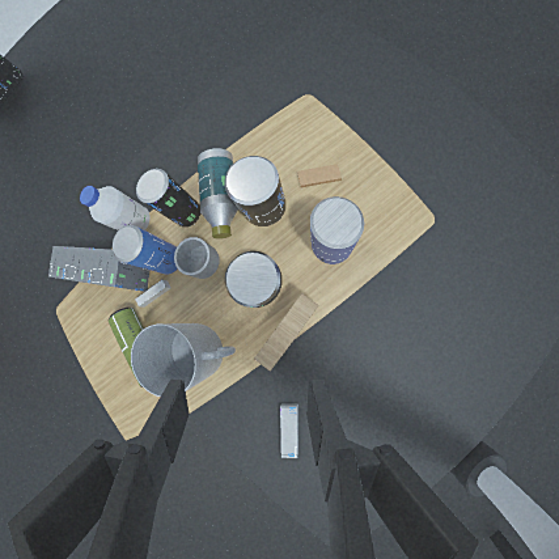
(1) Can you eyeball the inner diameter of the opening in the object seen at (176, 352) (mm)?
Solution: 95 mm.
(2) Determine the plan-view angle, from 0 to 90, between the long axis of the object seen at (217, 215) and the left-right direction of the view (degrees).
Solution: 82°.
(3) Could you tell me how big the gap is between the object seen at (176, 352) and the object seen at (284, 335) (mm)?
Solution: 30 mm.
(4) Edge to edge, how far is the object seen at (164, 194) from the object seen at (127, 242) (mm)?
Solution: 35 mm.
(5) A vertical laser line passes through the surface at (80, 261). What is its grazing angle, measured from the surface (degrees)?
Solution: 90°.
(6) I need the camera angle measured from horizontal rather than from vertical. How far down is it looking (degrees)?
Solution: 81°.
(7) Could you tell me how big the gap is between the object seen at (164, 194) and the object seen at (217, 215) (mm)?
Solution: 10 mm.
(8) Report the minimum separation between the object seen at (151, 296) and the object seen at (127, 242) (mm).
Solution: 11 mm.
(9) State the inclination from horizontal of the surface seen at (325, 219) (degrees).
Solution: 0°.
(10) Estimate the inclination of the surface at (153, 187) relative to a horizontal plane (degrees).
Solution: 1°.
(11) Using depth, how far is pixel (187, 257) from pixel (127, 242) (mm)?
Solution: 132 mm.
